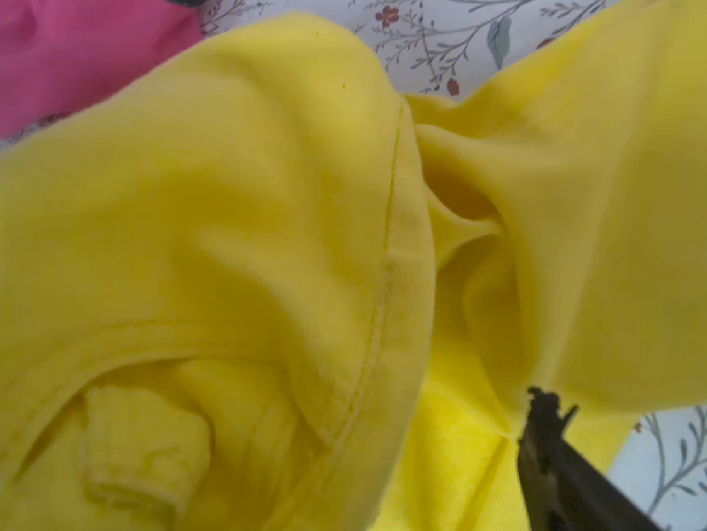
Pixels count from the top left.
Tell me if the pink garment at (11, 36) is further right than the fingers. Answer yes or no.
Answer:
No.
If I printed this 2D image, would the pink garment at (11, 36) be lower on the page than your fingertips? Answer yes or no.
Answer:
No.
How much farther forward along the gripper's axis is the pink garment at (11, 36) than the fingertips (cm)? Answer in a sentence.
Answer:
The gripper's remaining advance to be level with the pink garment at (11, 36) is 22.2 centimeters.
